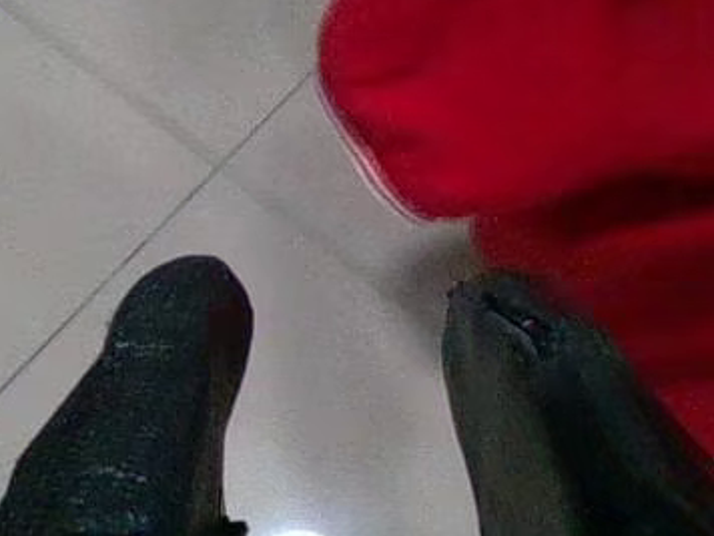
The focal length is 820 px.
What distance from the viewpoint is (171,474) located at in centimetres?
6.3

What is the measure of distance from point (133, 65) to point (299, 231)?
0.26m

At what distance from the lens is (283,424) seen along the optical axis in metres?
0.69

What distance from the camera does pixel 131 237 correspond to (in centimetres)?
75.5

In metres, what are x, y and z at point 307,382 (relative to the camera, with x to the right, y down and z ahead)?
(-0.045, 0.099, 0.707)

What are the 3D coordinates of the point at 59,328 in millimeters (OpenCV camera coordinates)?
(-276, 56, 725)

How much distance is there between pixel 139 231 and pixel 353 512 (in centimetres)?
32.3

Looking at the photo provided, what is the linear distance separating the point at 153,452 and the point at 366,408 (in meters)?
0.65

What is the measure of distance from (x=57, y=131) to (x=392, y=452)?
0.46m

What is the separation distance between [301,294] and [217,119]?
0.665ft

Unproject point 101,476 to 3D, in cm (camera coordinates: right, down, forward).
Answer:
(-2.0, 1.6, 6.1)

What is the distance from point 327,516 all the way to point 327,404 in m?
0.09

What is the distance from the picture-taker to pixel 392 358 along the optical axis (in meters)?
0.71

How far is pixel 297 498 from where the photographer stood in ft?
2.21

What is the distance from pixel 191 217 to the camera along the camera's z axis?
761 millimetres

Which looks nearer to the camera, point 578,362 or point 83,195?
point 578,362

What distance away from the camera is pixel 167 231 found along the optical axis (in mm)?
757

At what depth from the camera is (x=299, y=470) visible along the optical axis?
681 mm

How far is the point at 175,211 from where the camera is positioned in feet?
2.50
